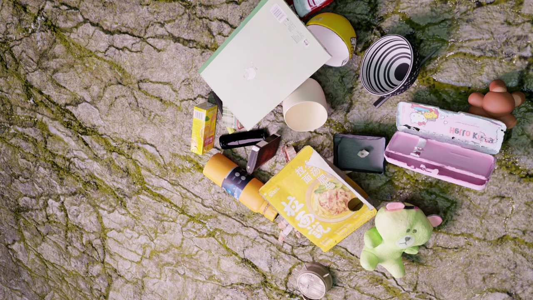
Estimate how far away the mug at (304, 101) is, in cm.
86.6
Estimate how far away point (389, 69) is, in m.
0.73
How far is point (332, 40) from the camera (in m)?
0.76
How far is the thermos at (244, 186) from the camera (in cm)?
103.8
